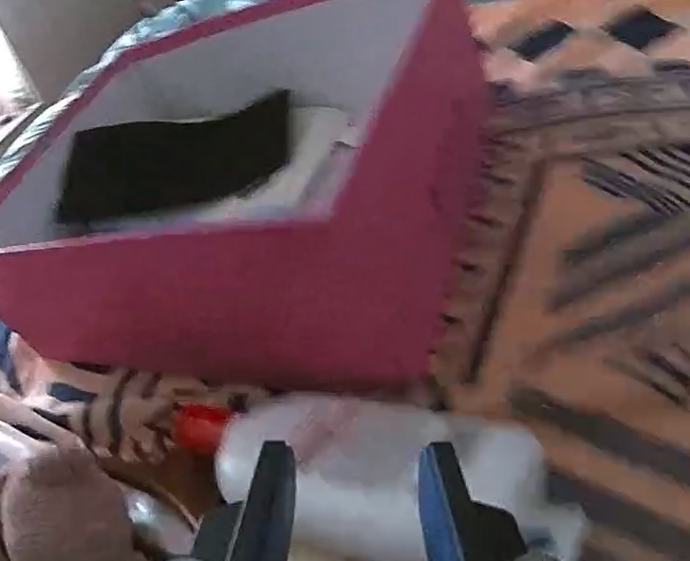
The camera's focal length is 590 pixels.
In the actual world, the white bottle at (376, 478) is how far from the surface at (570, 367)?
Straight line: 9.6cm.
What distance separates the white bottle at (376, 478) from the camera?
17.9cm from the camera.
Tell me how far into the scene the surface at (400, 314) sits, measured from the camera.
22.1cm, roughly.
Is it the case that the surface at (149, 119) is closer to the camera than the surface at (570, 367)? Yes or no?
No.
Which is farther out, the surface at (109, 239) or the surface at (284, 165)?
Probably the surface at (284, 165).
Am I right that the surface at (221, 257) is closer to the camera than the surface at (392, 502), or not? Yes or no?
No.
what's the real distance the surface at (149, 119) to the surface at (392, 502)
Approximately 40.2cm.
